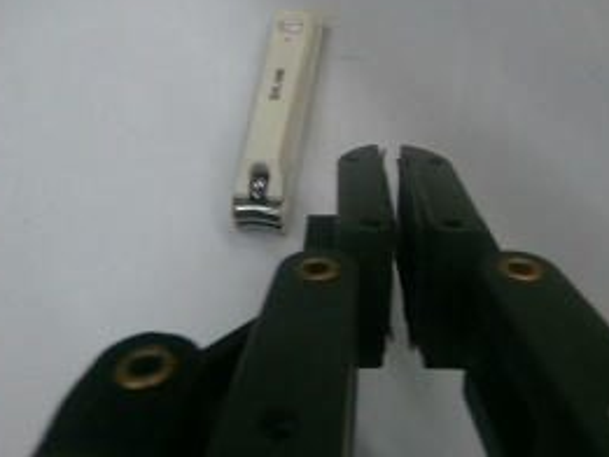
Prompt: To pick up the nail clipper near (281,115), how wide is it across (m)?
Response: It measures about 0.014 m.

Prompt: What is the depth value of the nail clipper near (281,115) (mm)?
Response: Depth: 129 mm.

